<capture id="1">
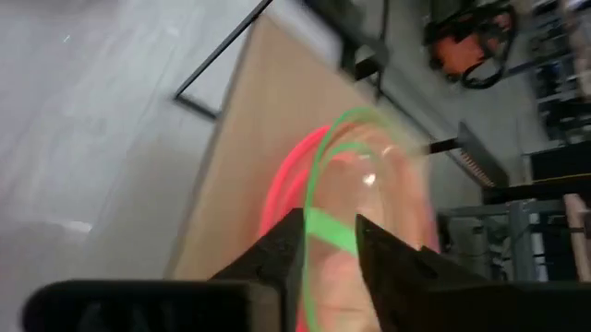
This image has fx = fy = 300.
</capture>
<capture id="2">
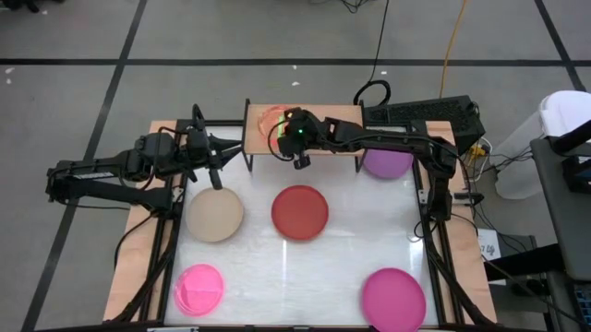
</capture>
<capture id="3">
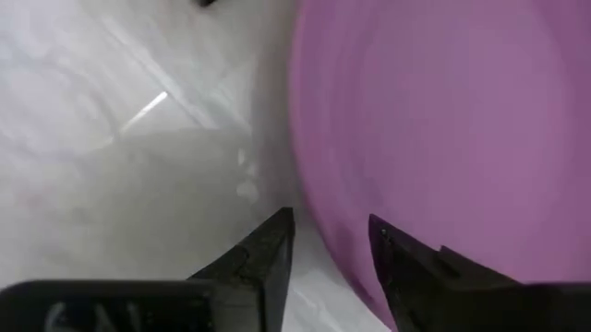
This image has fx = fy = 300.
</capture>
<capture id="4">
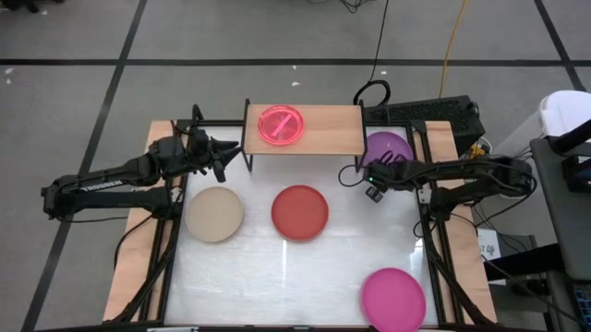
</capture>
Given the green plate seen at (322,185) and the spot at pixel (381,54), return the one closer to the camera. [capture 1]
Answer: the green plate seen at (322,185)
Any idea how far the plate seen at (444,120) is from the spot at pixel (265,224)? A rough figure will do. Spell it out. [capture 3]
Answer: nine centimetres
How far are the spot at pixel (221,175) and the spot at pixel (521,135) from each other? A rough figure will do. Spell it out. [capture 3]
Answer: fourteen centimetres
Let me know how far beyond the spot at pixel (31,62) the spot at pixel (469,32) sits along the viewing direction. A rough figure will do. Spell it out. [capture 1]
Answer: two hundred eighteen centimetres
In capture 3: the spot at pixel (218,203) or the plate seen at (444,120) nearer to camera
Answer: the spot at pixel (218,203)
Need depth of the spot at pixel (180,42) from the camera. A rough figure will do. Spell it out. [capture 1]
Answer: twenty-nine centimetres
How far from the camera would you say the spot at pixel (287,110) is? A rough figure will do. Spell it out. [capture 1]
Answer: seventeen centimetres
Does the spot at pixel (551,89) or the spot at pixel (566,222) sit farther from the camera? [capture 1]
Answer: the spot at pixel (551,89)
